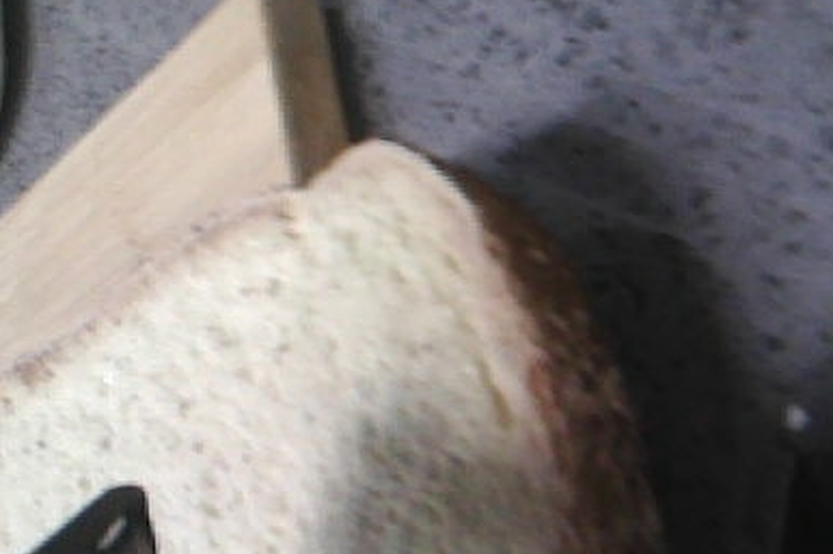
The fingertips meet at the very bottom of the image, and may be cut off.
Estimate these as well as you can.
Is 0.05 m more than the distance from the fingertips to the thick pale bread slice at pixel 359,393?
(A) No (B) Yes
(B)
